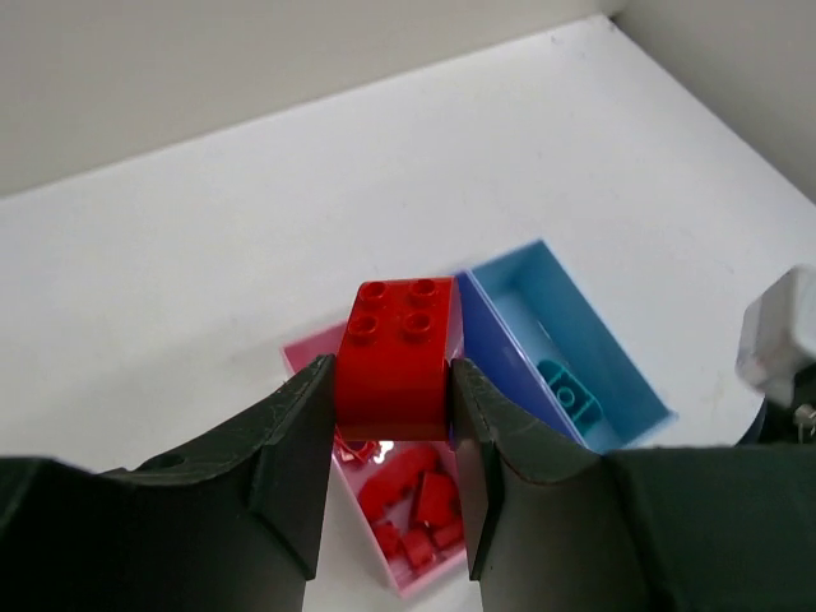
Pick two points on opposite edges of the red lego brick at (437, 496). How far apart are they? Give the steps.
Physical size ≈ 3.5 cm
Edges: (432, 527), (441, 473)
Size in the image = sqrt((441 - 432)^2 + (527 - 473)^2) = 55 px
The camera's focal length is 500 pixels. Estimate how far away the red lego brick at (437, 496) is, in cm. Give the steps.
Depth = focal length * physical size / size in the image = 500 * 3.5 / 55 = 31.8 cm
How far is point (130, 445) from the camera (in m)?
0.350
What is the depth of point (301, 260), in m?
0.439
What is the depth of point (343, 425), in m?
0.142
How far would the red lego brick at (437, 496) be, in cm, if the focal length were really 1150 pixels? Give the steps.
Depth = focal length * physical size / size in the image = 1150 * 3.5 / 55 = 73.2 cm
